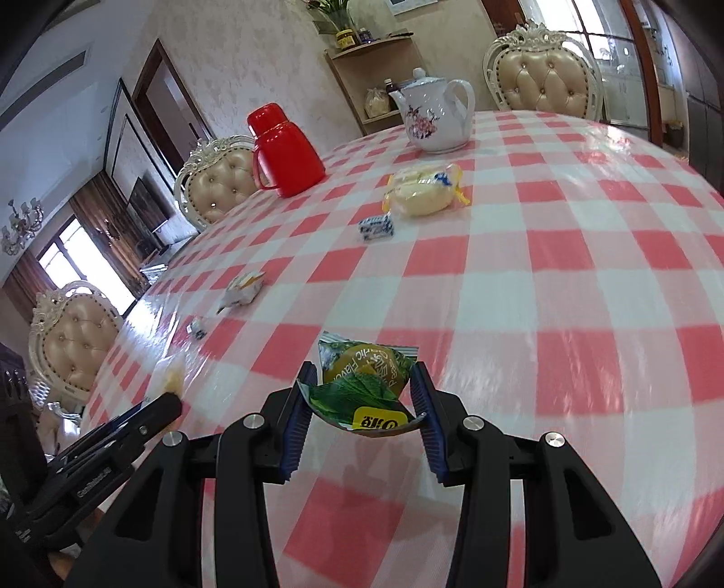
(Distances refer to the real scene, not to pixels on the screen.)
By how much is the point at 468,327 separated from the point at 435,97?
41.9 cm

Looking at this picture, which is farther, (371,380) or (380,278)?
(380,278)

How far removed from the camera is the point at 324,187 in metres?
0.56

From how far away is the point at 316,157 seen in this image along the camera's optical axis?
1.960 ft

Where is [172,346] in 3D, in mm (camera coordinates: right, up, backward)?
(-278, -66, -333)

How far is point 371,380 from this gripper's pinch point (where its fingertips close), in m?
0.03

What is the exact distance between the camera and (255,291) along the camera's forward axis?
1.035 ft

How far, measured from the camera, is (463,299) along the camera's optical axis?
0.638 feet

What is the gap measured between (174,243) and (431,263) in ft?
13.34

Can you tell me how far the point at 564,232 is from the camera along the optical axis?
0.639 ft

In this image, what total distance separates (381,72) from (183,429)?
1.48m

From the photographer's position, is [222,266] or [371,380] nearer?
[371,380]

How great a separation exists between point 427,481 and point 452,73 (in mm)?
1492

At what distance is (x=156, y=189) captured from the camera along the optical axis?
2397mm

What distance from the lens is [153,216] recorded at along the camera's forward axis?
289.1 centimetres

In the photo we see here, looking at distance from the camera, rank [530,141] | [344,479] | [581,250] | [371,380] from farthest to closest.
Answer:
[530,141], [581,250], [344,479], [371,380]

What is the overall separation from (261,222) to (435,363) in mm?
517

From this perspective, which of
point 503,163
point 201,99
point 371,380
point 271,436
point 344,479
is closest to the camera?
point 271,436

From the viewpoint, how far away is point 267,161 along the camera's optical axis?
0.56 m

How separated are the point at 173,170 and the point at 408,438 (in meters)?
2.89

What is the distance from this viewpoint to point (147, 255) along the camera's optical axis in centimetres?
377.9

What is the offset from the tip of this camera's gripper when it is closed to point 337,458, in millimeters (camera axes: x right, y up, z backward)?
(-16, -56, -15)

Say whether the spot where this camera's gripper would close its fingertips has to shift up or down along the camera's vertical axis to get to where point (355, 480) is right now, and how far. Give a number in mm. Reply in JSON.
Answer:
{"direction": "down", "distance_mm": 62}

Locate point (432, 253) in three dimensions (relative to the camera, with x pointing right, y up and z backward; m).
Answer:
(0.063, 0.043, -0.247)

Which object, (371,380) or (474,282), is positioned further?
(474,282)

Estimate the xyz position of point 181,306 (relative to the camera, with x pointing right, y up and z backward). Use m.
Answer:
(-0.325, -0.011, -0.423)

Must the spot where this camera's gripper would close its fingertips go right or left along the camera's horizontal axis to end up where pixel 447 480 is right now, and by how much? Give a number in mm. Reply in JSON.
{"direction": "right", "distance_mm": 22}
